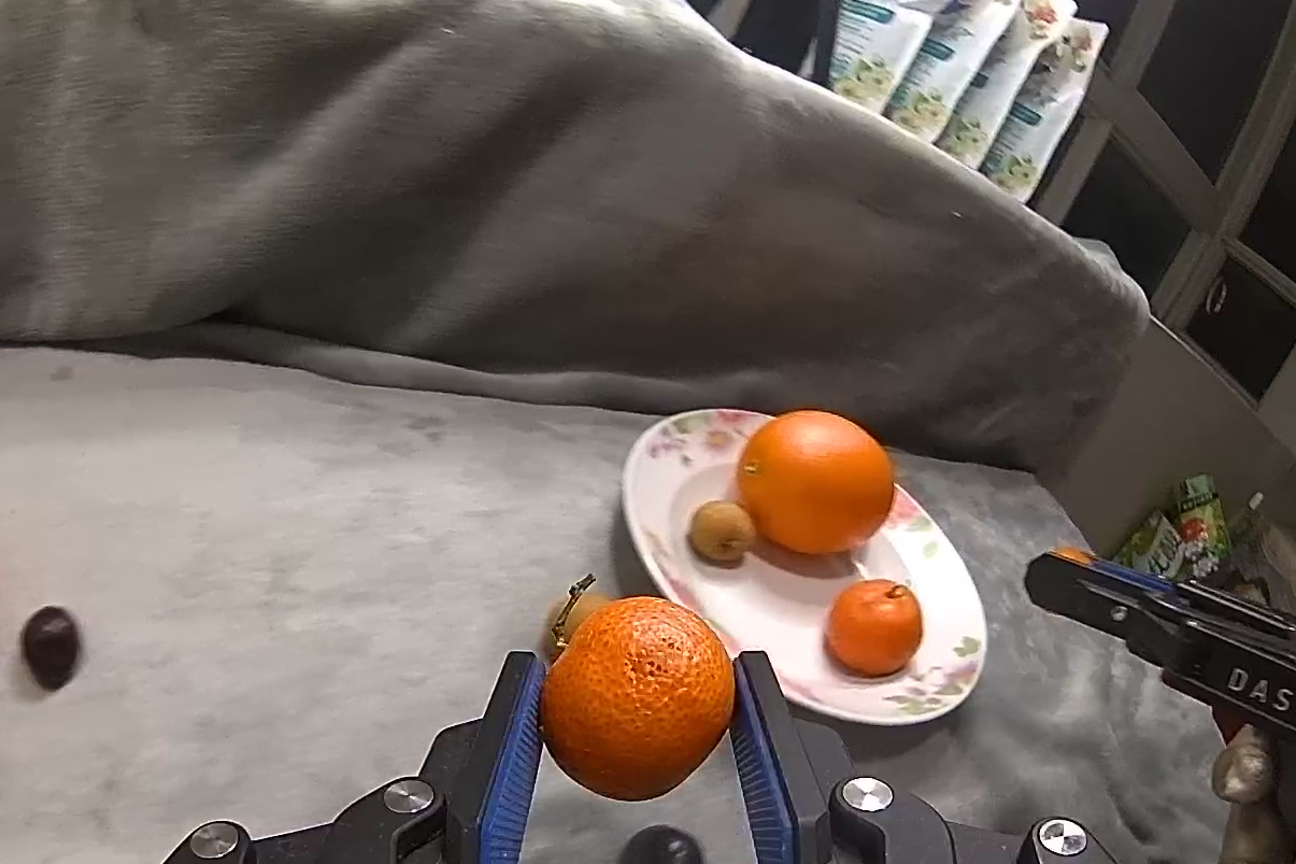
Operator: Of the bumpy mandarin and the plate, which has the smaller depth?
Robot: bumpy mandarin
Operator: Looking at the picture, what's the actual width of the bumpy mandarin (metres)? Just the number.
Robot: 0.029
Operator: what's the real distance the plate at column 653, row 495 to the bumpy mandarin at column 636, row 694
I need it in metres. Just the number.
Robot: 0.176
